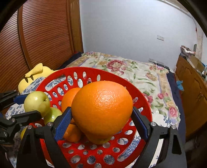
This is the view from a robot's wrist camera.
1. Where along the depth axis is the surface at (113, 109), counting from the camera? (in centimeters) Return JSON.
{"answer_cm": 7.9}
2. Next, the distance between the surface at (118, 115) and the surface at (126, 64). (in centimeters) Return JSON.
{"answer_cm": 96.7}
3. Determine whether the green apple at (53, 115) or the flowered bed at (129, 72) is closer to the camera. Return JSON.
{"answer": "green apple"}
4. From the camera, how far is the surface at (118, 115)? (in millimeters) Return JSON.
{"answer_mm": 81}
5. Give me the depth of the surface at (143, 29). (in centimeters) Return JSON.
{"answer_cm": 116.1}
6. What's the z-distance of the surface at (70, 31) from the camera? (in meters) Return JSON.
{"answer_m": 0.858}
